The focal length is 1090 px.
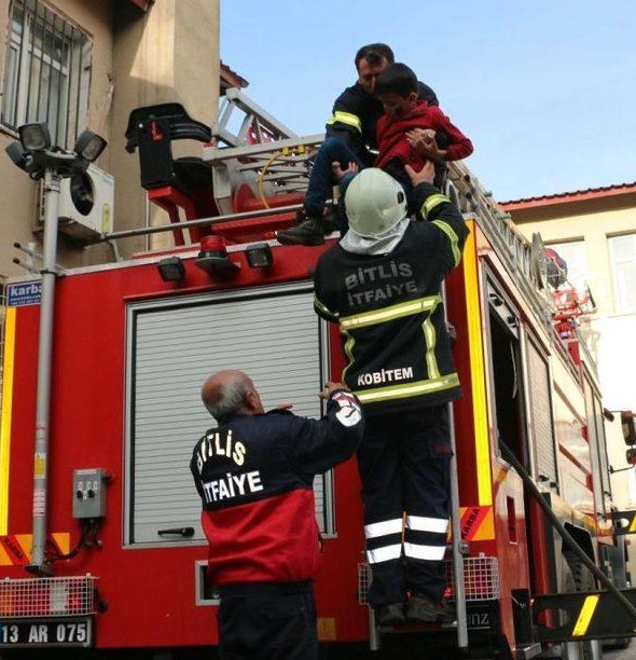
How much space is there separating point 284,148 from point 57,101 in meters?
6.04

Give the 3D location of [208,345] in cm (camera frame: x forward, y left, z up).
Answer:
(527, 53, -8)

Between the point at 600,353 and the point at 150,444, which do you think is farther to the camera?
the point at 600,353

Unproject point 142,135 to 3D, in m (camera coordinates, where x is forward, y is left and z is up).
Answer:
(6.74, 1.09, 1.21)

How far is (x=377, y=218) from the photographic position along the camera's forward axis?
452 cm

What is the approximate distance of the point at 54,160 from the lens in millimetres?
5722

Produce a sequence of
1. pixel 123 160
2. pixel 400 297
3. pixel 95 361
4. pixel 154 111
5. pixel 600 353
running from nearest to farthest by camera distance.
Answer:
pixel 400 297
pixel 95 361
pixel 154 111
pixel 123 160
pixel 600 353

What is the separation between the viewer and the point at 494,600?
439cm

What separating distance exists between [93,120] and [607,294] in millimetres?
13360

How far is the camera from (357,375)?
4.51 m

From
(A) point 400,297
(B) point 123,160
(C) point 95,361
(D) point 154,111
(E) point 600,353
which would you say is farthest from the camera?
(E) point 600,353

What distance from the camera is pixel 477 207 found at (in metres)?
5.58

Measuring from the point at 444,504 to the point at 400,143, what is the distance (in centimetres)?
167

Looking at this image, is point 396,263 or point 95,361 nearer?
point 396,263

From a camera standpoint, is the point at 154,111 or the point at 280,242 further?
the point at 154,111

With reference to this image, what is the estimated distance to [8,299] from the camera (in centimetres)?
561

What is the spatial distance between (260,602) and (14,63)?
834cm

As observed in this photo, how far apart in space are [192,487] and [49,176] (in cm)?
188

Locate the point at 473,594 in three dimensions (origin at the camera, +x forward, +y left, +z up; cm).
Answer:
(438, -62, -106)

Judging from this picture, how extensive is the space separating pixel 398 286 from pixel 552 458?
2.71 meters

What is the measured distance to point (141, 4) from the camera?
12440 millimetres

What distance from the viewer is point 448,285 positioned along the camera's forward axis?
4.85 meters

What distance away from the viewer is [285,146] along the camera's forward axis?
6.28 m
